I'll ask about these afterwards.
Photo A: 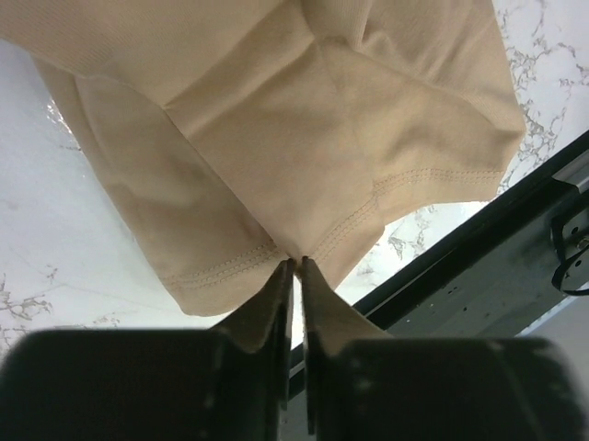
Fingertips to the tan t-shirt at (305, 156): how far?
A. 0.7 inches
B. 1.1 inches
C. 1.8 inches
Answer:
C.
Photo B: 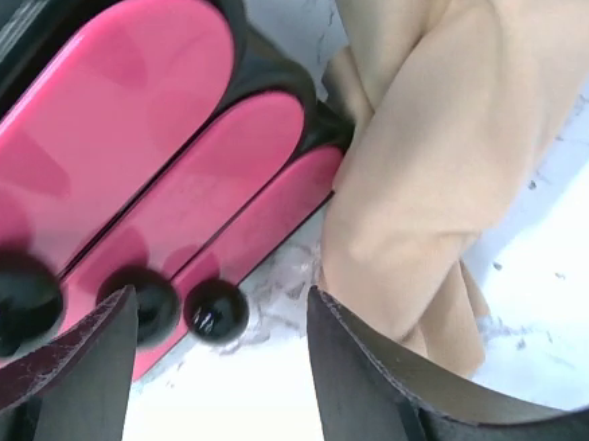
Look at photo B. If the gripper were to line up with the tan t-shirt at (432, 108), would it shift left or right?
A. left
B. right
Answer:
B.
